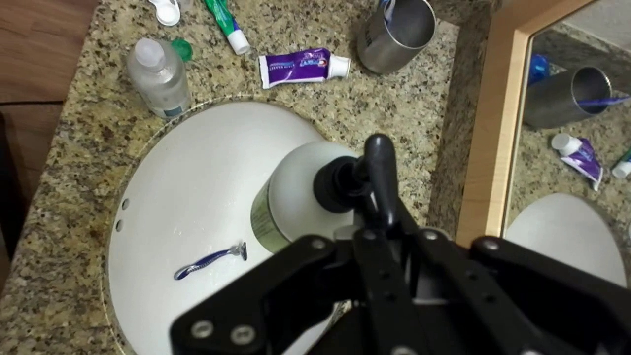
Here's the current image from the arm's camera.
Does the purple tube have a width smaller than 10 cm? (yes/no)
yes
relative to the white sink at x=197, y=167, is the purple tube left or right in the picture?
right
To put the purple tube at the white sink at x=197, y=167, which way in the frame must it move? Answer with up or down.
down
